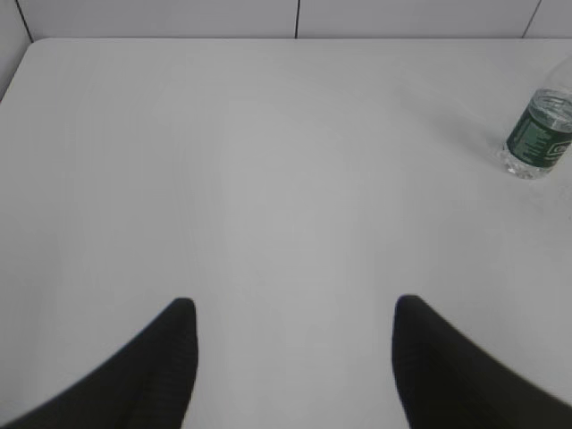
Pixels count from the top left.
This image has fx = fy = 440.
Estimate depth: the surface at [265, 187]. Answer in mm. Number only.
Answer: 480
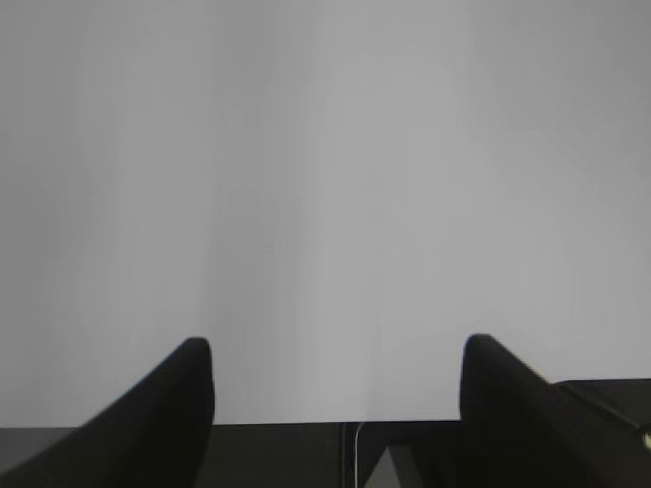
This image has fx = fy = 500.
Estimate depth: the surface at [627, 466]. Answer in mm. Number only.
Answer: 70
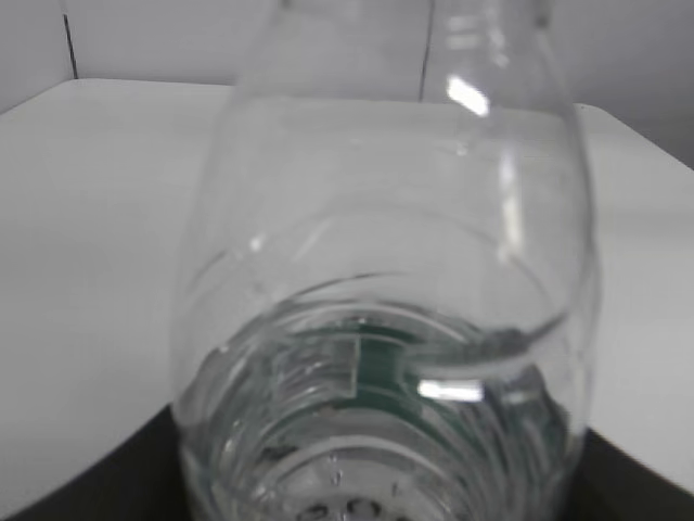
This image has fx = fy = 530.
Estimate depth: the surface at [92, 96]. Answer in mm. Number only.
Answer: 551
